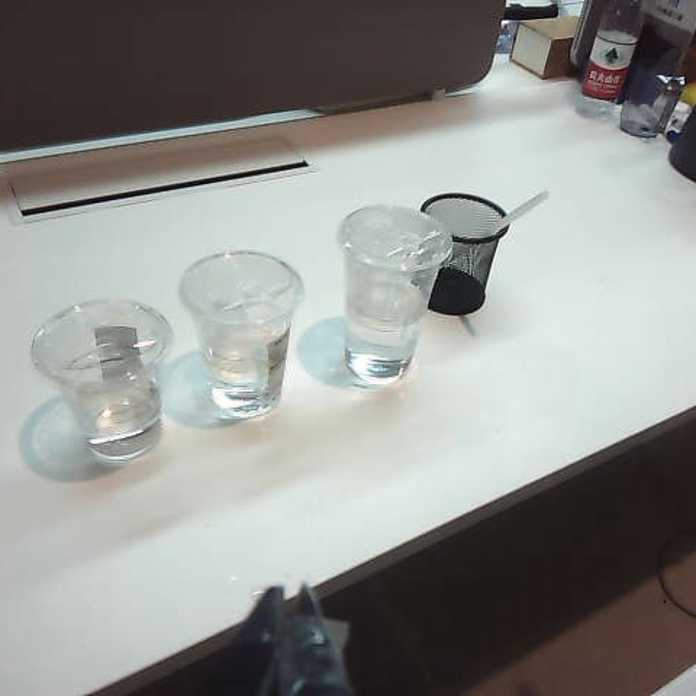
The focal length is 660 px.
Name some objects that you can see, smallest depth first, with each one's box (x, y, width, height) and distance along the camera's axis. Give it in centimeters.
- clear plastic cup: [32, 299, 141, 165]; 47.7 cm
- clear plastic cup: [180, 251, 123, 168]; 50.3 cm
- clear plastic cup: [339, 206, 113, 180]; 52.8 cm
- black mesh pen holder: [420, 193, 89, 123]; 69.4 cm
- clear plastic cup: [621, 68, 63, 71]; 107.5 cm
- plastic water bottle: [576, 0, 68, 117]; 108.4 cm
- cardboard box: [510, 16, 69, 62]; 125.5 cm

